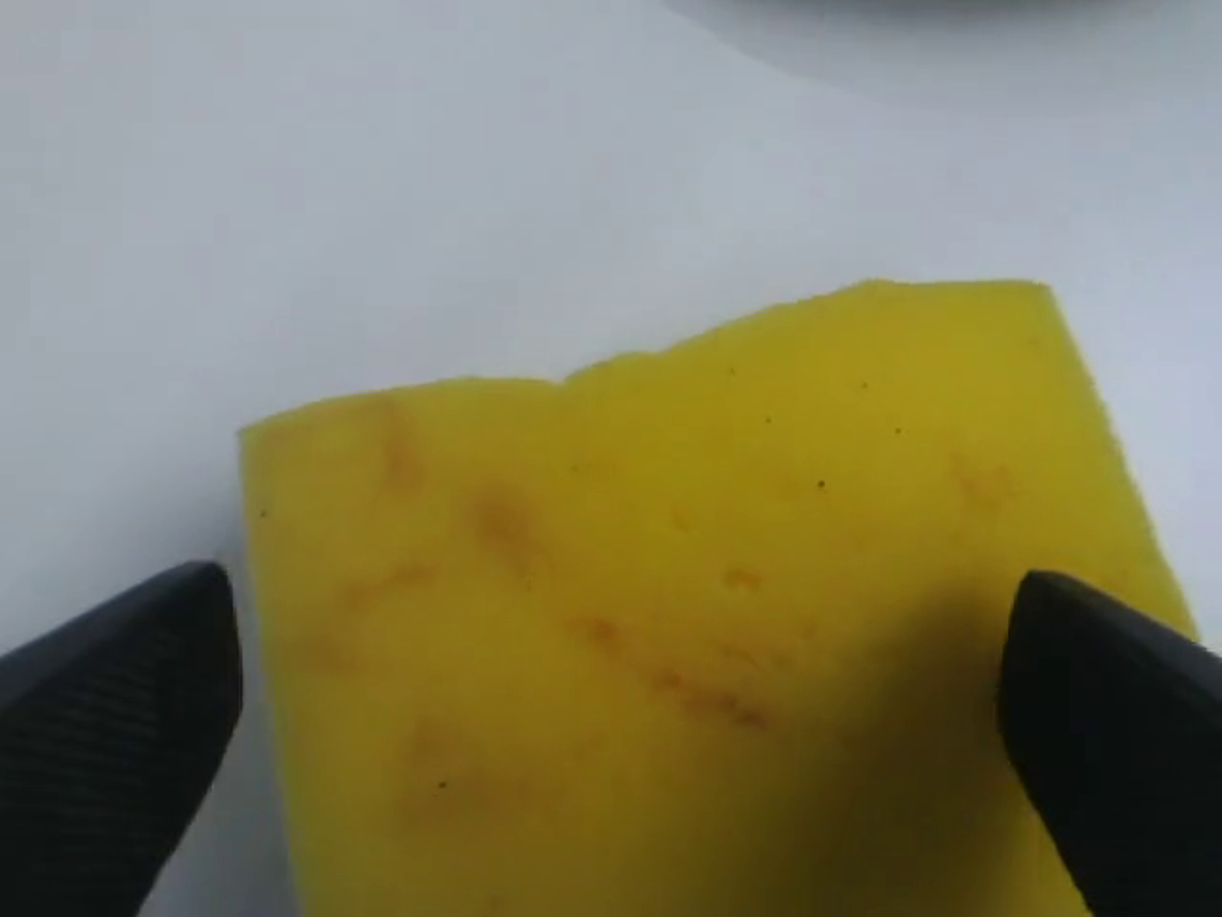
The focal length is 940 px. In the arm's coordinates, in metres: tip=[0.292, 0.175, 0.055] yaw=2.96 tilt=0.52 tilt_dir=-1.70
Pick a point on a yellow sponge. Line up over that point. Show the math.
Yellow sponge: pixel (671, 572)
Spot straight below the gripper: (621, 680)
Offset right in the picture ≈ 0.007 m
Offset up in the picture ≈ 0.014 m
Picture right, in the arm's axes = (cos(yaw), sin(yaw)) = (cos(2.96), sin(2.96)) = (-0.984, 0.181)
Picture up, in the arm's axes = (-sin(yaw), cos(yaw)) = (-0.181, -0.984)
Move = offset right · picture right + offset up · picture up = 0.007 · (-0.984, 0.181) + 0.014 · (-0.181, -0.984) = (-0.009, -0.013) m
New position = tip + move = (0.292, 0.175) + (-0.009, -0.013) = (0.283, 0.162) m
Distance to move = √((-0.009)² + (-0.013)²) = 0.016 m
Lined up before the move (within 0.02 m)? 0.016 < 0.02, so yes
